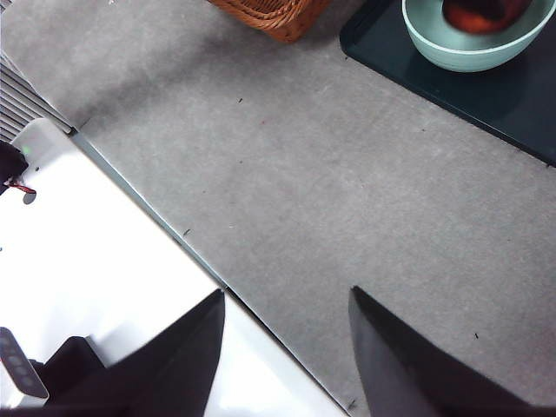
(1) How far apart sideways are the gripper tips and the bowl at pixel (473, 39), and in what direction?
Solution: 0.18 m right
(2) wrist cam: the bowl at pixel (473, 39) above or below the jaws' center line, how far
Solution: 0.09 m up
(3) how far do the fingers have to go forward to get to the bowl at pixel (473, 39)
Solution: 0.30 m
